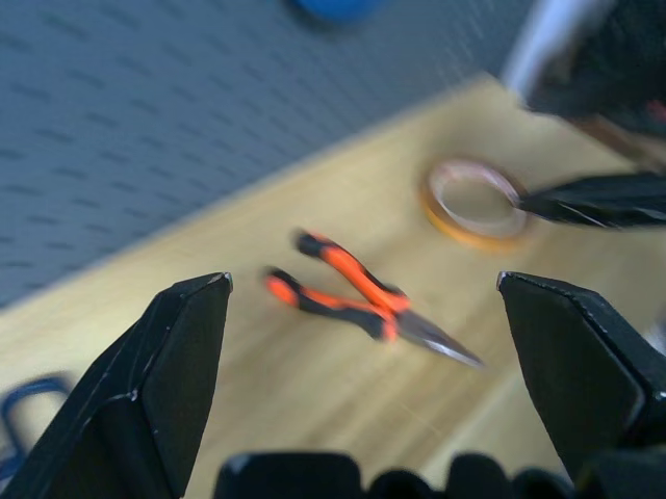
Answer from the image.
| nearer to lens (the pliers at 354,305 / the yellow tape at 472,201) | the pliers |
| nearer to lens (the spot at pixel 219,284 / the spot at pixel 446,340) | the spot at pixel 219,284 |
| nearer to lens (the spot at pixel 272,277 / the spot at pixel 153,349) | the spot at pixel 153,349 |
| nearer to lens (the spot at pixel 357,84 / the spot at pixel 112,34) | the spot at pixel 112,34 |
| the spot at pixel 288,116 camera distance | 30.9 centimeters |
